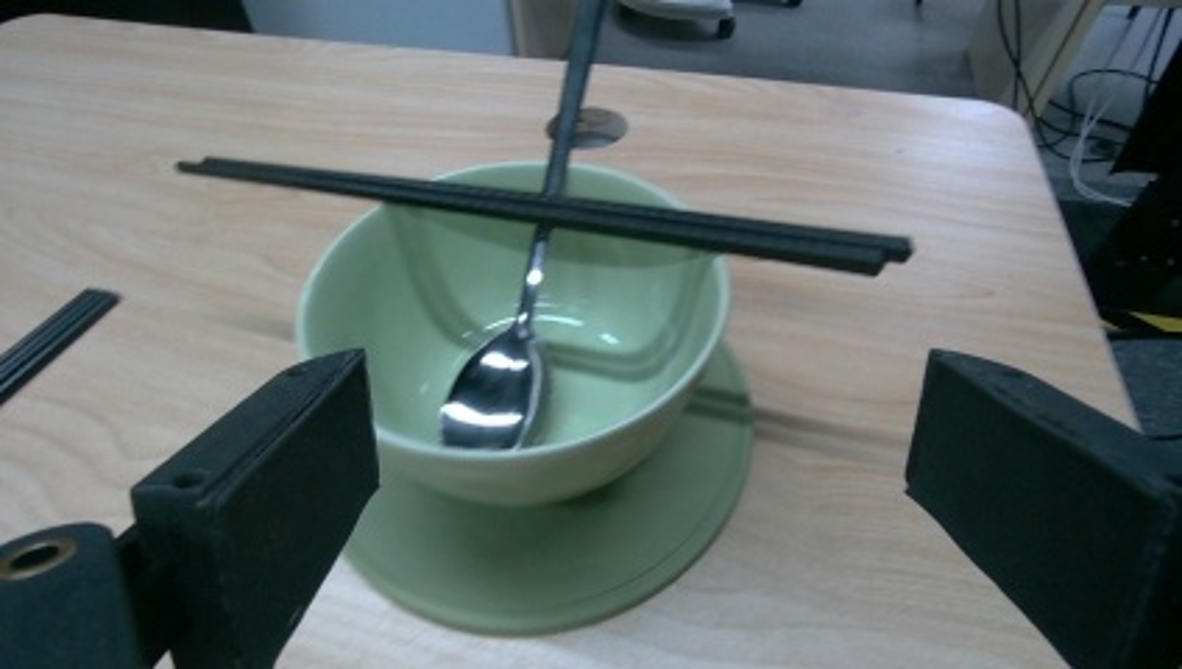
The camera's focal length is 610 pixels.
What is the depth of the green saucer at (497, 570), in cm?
19.5
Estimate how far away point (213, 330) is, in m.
0.264
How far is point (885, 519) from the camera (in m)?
0.193
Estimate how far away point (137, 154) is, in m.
0.367
